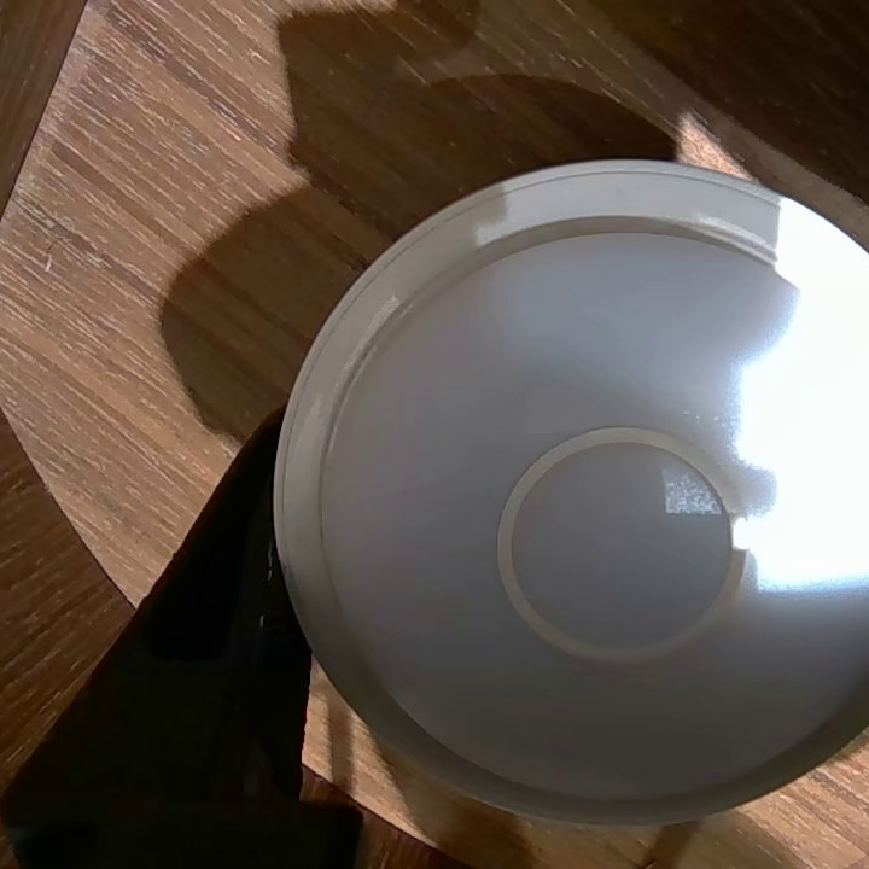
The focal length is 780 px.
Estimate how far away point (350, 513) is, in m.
0.077
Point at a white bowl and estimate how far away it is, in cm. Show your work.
Location: (620, 363)
Edge pixels: (453, 782), (791, 200)
Size in the image = √((791 - 453)² + (782 - 200)²) = 673 px
Real size ≈ 6.7 cm
Depth = focal length × real size / size in the image = 780 × 6.7 / 673 = 7.8 cm
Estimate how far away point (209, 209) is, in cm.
14.6
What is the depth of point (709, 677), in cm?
7.6
